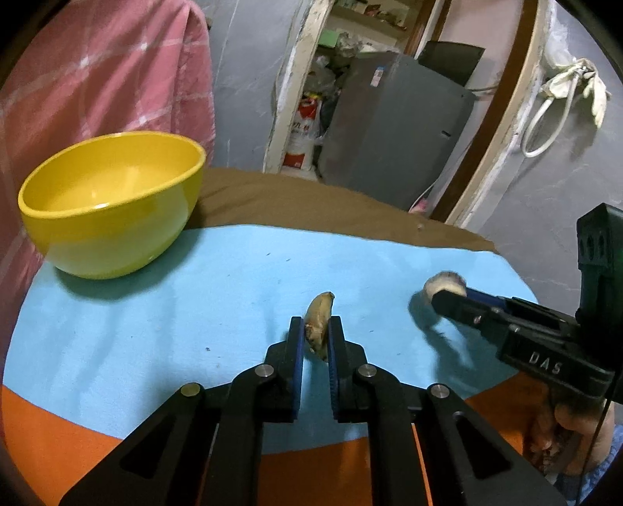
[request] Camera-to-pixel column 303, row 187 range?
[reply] Relative to the camera, pixel column 303, row 187 sits at a depth of 9 in.
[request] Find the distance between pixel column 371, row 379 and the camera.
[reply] The photo places pixel column 371, row 379 at a depth of 3 in.
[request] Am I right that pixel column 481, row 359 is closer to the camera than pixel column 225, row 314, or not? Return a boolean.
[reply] false
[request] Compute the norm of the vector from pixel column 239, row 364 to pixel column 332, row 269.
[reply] The vector from pixel column 239, row 364 to pixel column 332, row 269 has a length of 4 in.
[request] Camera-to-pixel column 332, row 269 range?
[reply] The camera is separated from pixel column 332, row 269 by 7 in.
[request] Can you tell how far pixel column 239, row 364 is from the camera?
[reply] The photo places pixel column 239, row 364 at a depth of 4 in.
